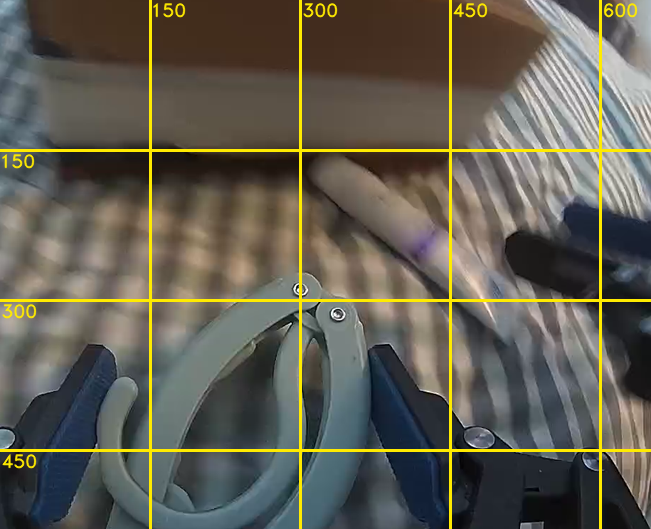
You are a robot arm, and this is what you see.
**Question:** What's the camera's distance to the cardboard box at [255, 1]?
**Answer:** 11.5 centimeters or so.

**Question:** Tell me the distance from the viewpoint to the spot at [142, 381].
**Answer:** Around 11.7 centimeters.

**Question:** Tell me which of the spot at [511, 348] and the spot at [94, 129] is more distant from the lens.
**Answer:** The spot at [511, 348] is deeper.

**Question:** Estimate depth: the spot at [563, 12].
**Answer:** Around 61.5 centimeters.

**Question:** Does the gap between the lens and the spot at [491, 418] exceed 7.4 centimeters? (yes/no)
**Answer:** yes

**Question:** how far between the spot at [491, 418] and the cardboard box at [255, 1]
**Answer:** Around 16.9 centimeters.

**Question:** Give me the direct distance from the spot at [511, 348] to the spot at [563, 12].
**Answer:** Around 74.3 centimeters, point to point.

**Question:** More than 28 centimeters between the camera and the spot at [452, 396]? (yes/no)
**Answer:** no

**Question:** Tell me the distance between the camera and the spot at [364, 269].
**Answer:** That's 17.8 centimeters.

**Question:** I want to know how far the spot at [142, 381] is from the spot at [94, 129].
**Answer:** They're about 9.4 centimeters apart.

